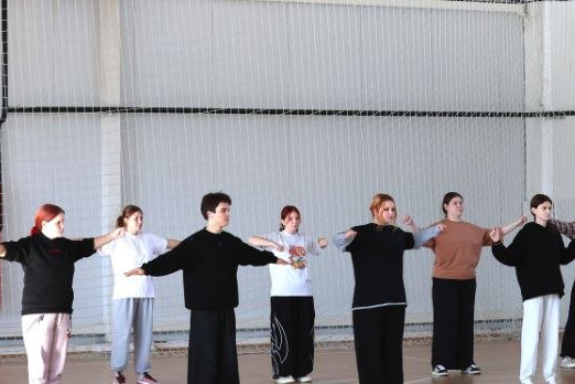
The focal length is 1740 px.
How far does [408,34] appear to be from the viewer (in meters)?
23.5

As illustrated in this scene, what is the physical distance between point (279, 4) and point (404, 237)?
8.31 metres

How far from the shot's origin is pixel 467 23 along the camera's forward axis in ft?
78.5

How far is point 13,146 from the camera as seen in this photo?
2114 cm

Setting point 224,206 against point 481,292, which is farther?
point 481,292

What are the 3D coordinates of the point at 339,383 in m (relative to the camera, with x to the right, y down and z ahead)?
(0.52, 1.90, 17.48)

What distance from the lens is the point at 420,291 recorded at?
23.5 m

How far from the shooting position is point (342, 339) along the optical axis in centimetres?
2313

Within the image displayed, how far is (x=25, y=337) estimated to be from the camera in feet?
45.4

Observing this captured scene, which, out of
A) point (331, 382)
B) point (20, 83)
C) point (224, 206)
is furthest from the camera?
point (20, 83)

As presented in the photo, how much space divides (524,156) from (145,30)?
588cm

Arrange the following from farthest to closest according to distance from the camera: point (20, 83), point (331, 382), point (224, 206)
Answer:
1. point (20, 83)
2. point (331, 382)
3. point (224, 206)

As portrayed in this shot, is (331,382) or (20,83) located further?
(20,83)

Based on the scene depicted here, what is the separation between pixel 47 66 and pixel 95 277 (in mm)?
2645

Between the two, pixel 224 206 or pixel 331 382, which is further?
pixel 331 382

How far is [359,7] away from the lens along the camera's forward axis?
23.2m

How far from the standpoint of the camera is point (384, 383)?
14786mm

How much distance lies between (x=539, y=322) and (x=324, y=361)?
543cm

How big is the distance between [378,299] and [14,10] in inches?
329

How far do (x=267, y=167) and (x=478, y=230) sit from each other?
5.60 meters

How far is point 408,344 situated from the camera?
902 inches

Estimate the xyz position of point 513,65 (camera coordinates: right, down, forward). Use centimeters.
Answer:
(318, -177, 2433)

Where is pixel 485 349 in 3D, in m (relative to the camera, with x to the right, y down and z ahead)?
(2.51, 1.99, 22.23)
